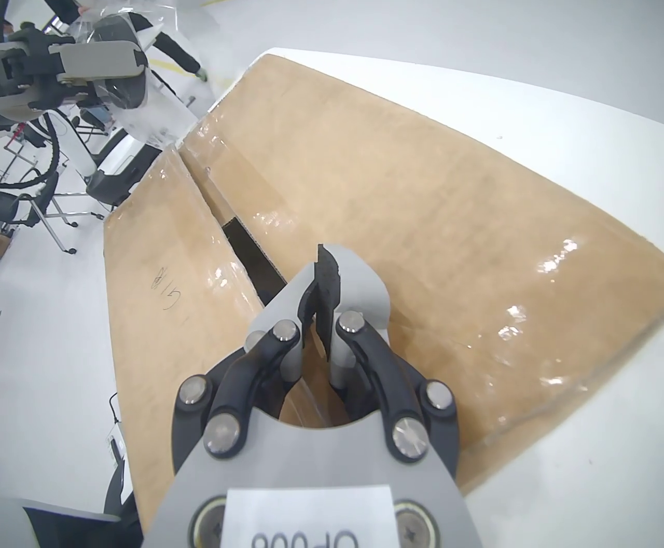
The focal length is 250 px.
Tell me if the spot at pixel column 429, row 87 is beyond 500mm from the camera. No.
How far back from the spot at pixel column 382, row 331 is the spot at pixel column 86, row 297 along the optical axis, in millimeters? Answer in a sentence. The additional distance from the camera to the spot at pixel column 86, row 297, beyond the spot at pixel column 382, row 331, is 1706mm.
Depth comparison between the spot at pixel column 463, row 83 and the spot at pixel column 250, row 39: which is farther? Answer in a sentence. Between the spot at pixel column 463, row 83 and the spot at pixel column 250, row 39, the one lying at greater depth is the spot at pixel column 250, row 39.
